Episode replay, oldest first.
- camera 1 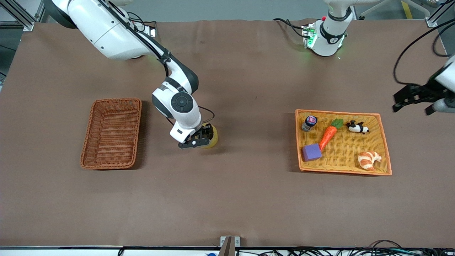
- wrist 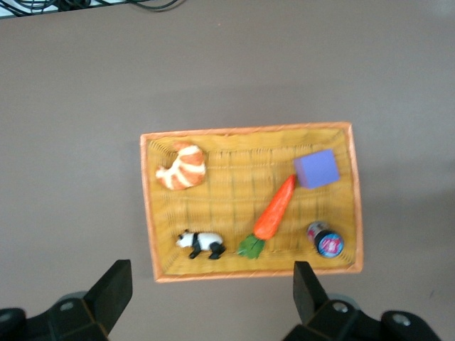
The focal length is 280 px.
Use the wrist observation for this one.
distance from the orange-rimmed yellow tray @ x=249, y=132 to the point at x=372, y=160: 27.1 cm
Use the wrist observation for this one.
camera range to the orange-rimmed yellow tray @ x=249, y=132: 51.6 cm
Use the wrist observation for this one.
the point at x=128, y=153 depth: 57.9 cm
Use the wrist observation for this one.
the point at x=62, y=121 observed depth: 57.8 cm
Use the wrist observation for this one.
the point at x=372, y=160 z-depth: 57.2 cm
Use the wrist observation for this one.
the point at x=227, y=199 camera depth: 57.5 cm
